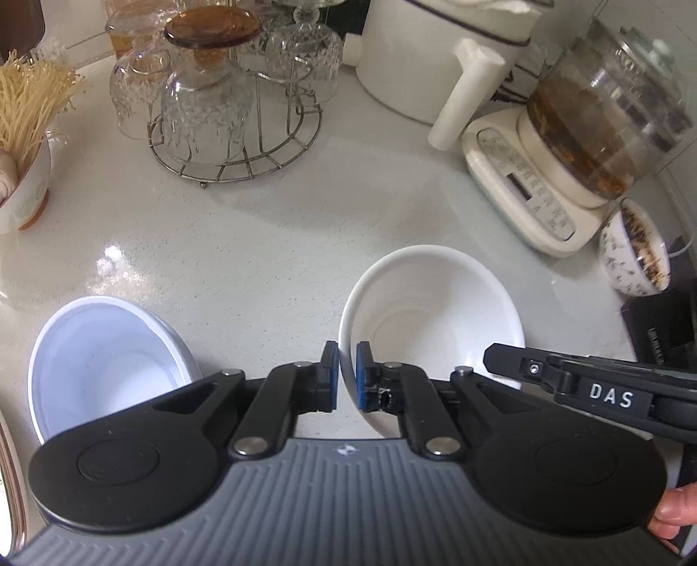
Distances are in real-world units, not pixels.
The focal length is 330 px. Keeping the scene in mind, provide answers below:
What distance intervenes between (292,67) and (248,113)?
0.064m

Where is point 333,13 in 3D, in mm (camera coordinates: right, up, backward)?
(-19, 325, -311)

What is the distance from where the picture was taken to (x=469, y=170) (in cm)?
29.5

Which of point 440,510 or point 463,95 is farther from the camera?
point 463,95

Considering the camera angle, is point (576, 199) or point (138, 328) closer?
point (138, 328)

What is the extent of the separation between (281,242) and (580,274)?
0.323 meters

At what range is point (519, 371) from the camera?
17.0 centimetres

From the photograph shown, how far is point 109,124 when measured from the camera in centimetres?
25.7

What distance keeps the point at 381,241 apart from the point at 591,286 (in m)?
0.263

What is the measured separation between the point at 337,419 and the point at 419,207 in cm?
19.1

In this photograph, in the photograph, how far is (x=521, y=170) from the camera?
0.943 feet

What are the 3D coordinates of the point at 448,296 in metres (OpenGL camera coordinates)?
(0.065, -0.015, -0.207)

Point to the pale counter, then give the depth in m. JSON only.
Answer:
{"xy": [262, 244], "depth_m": 0.242}

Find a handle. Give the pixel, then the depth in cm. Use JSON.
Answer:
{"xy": [468, 96], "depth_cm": 23.1}

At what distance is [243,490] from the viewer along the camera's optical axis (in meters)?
0.046

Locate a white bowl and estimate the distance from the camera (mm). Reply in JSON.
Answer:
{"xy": [436, 305], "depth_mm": 214}

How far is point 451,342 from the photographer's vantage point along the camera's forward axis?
0.215 m

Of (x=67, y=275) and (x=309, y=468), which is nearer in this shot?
(x=309, y=468)

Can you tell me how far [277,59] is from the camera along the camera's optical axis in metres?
0.222

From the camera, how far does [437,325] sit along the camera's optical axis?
218mm
